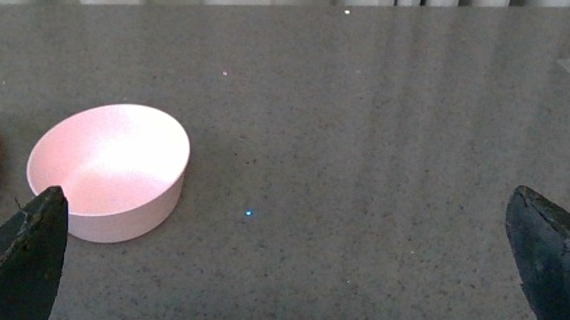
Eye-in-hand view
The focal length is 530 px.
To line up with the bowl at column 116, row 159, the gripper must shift left.
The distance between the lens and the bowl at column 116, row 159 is 455 mm.
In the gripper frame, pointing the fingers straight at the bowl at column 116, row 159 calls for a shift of 117 mm left and 215 mm down.
